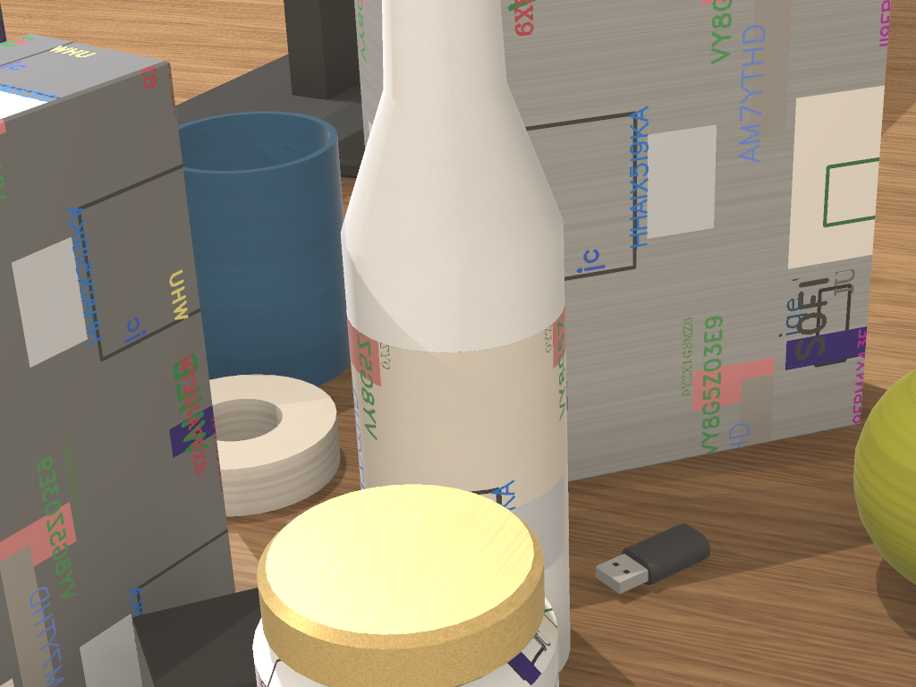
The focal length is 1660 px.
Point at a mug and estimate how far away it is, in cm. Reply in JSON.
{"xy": [267, 243], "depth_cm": 63.0}
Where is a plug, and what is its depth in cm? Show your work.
Position in the image: (655, 558)
Edges: (643, 540), (660, 579)
Span in the image = sqrt((660 - 643)^2 + (579 - 540)^2) = 43 px
Actual span ≈ 1.4 cm
Distance from the camera = focal length * actual span / span in the image = 1660 * 1.4 / 43 = 54.0 cm
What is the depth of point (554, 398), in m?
0.453
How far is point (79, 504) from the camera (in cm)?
45.5
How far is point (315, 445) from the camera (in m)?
0.585
